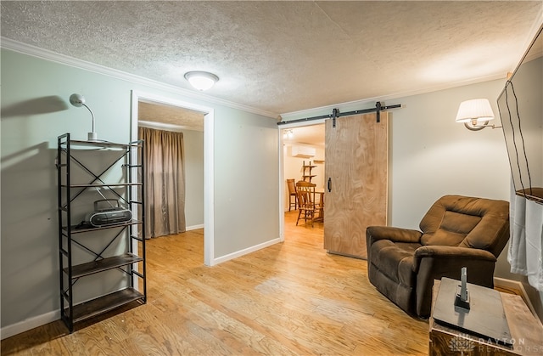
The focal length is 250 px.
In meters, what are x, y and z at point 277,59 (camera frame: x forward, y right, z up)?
(2.23, 0.06, 1.06)

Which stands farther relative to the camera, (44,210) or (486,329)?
(44,210)

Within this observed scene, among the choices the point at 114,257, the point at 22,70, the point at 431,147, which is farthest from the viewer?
the point at 431,147

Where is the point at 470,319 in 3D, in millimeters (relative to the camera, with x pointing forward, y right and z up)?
(1200, 967, -689)

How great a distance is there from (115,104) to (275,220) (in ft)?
9.67

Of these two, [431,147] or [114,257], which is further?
[431,147]

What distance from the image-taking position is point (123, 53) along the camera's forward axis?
81.8 inches

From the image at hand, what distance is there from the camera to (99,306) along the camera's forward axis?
2.16m

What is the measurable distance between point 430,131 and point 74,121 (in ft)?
12.6

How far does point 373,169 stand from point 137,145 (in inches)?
114

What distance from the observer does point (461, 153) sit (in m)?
2.88

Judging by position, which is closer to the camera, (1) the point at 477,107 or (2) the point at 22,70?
(2) the point at 22,70

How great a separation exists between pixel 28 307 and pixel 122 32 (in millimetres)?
2258

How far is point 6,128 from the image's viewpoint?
1.88m

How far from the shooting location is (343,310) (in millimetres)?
2252

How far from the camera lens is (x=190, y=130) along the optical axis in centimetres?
551

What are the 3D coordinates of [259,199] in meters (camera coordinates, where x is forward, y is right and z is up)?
(4.09, -0.20, -0.35)

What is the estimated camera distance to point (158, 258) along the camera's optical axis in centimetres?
363

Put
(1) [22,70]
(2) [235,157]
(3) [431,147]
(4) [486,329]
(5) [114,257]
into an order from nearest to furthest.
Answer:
1. (4) [486,329]
2. (1) [22,70]
3. (5) [114,257]
4. (3) [431,147]
5. (2) [235,157]

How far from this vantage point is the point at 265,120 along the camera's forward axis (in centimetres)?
418

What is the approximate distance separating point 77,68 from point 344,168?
328 centimetres

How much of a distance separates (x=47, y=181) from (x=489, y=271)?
3.68m

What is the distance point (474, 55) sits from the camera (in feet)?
7.20
